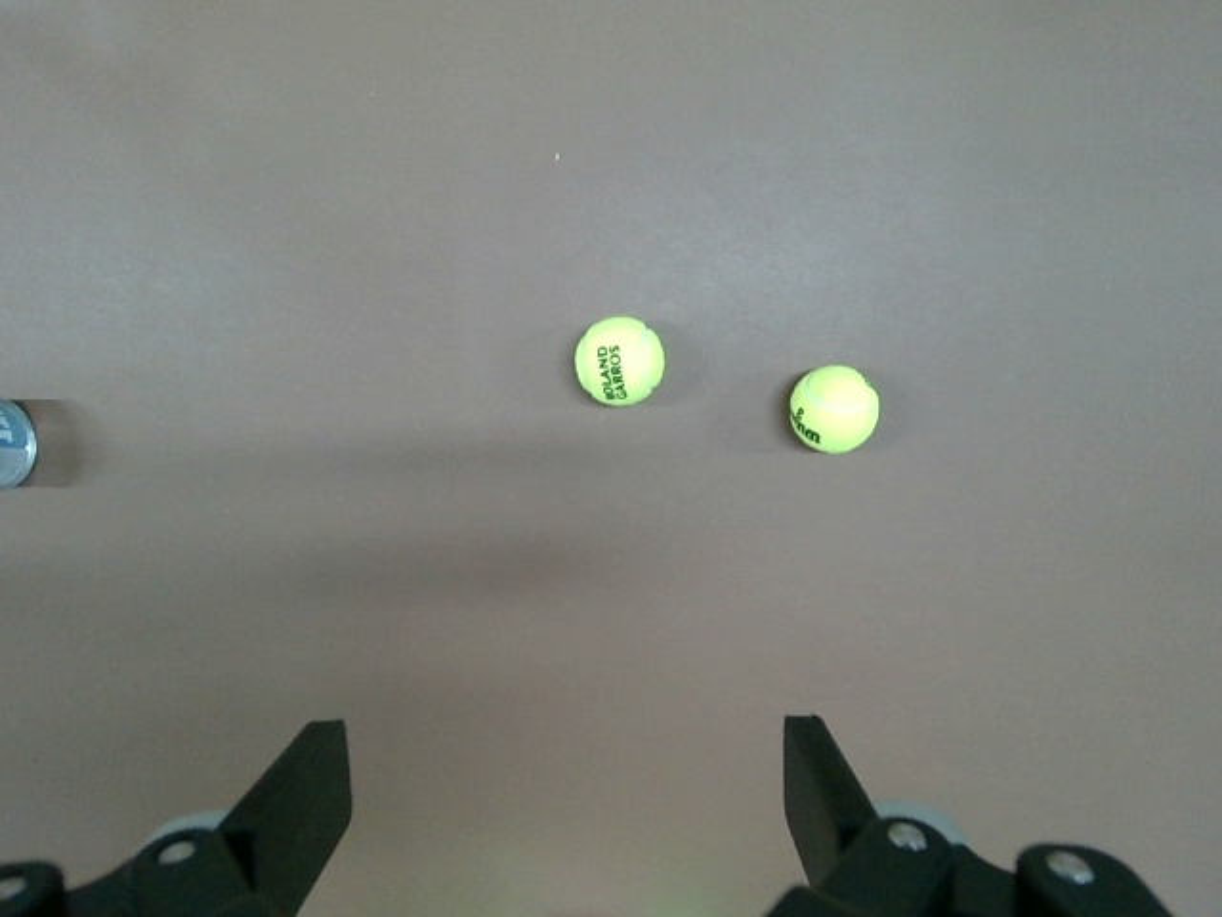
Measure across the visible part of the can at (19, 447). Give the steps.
Actual span ≈ 6.6 cm
Endpoints: (19, 407), (19, 484)
Apparent span = 484 - 407 = 77 px
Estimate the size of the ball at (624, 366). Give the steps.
Actual span ≈ 6.6 cm
Endpoints: (588, 330), (650, 392)
Apparent span = √((650 - 588)² + (392 - 330)²) = 88 px
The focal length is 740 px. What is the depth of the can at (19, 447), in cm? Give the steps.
Depth = focal length · actual span / apparent span = 740 · 6.6 / 77 = 63.4 cm
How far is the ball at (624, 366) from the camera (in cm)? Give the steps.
Depth = focal length · actual span / apparent span = 740 · 6.6 / 88 = 55.5 cm
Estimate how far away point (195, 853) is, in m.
0.10
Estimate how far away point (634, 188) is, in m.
0.59
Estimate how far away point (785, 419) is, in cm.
61.4
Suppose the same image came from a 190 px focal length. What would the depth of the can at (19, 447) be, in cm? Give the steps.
Depth = focal length · actual span / apparent span = 190 · 6.6 / 77 = 16.3 cm
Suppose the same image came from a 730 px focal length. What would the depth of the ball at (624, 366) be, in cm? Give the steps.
Depth = focal length · actual span / apparent span = 730 · 6.6 / 88 = 54.8 cm
